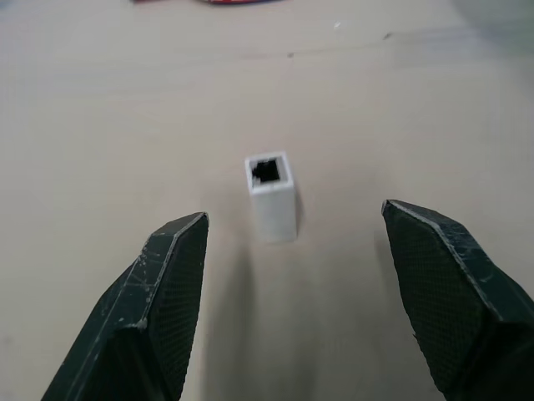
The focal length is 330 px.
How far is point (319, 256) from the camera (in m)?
0.123
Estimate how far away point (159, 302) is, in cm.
6.2
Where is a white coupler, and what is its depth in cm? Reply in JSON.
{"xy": [272, 194], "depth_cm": 10.7}
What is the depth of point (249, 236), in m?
0.132
